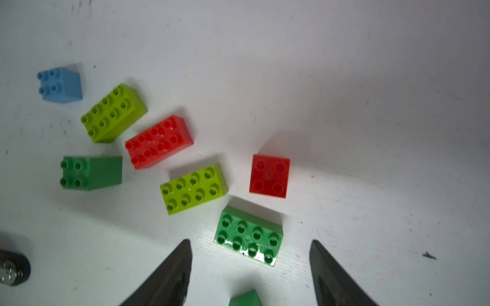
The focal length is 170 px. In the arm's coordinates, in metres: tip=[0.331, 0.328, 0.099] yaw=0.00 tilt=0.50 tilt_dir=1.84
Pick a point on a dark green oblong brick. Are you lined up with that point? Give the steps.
Dark green oblong brick: pixel (247, 235)
Spot straight below the gripper: (260, 203)
Error right in the picture ≈ -0.011 m
Error up in the picture ≈ -0.024 m
Picture right, in the arm's axes = (cos(yaw), sin(yaw)) = (cos(0.00), sin(0.00)) = (1.000, 0.000)
Picture up, in the arm's axes = (-sin(yaw), cos(yaw)) = (0.000, 1.000)
Move = error right × picture right + error up × picture up = -0.011 × (1.000, 0.000) + (-0.024) × (0.000, 1.000) = (-0.011, -0.024) m
New position = tip + move = (0.331, 0.328) + (-0.011, -0.024) = (0.320, 0.304) m
Length of the move = √((-0.011)² + (-0.024)²) = 0.026 m
Lined up (within 0.02 m)? 0.026 ≥ 0.02, so no
